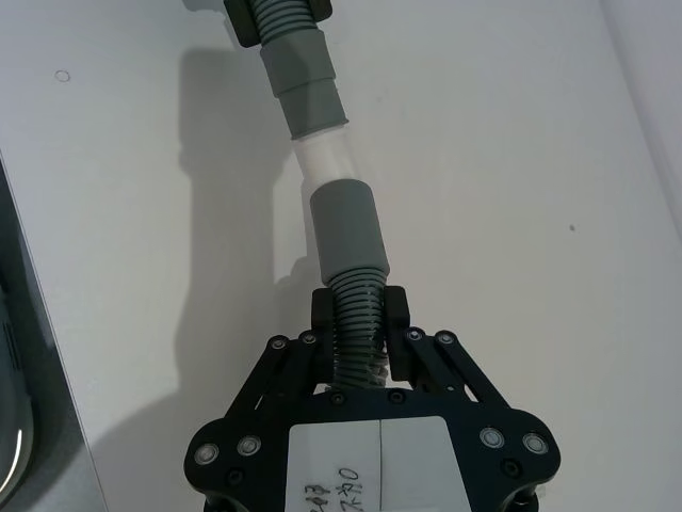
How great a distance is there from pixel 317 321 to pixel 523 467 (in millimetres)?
82

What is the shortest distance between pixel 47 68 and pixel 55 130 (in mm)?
29

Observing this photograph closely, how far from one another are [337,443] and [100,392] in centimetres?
13.0

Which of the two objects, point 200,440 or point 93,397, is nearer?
point 200,440

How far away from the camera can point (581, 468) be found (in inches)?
11.77

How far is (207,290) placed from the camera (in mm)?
208

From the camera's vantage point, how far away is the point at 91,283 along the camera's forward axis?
18.6cm

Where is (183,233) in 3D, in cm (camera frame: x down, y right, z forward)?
(-1.1, -8.0, 20.9)

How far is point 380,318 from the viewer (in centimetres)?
16.0

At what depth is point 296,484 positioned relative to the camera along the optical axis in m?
0.09

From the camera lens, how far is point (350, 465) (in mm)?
96

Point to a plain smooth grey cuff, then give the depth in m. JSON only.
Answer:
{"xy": [346, 224], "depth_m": 0.167}

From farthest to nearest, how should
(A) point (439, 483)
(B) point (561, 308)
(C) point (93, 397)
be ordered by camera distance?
(B) point (561, 308) > (C) point (93, 397) > (A) point (439, 483)

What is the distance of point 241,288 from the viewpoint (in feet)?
0.71

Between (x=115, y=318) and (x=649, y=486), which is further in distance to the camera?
(x=649, y=486)

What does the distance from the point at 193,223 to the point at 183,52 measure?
0.09 metres

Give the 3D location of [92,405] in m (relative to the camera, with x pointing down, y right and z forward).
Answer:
(0.064, -0.107, 0.176)

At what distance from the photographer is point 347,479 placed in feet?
0.31
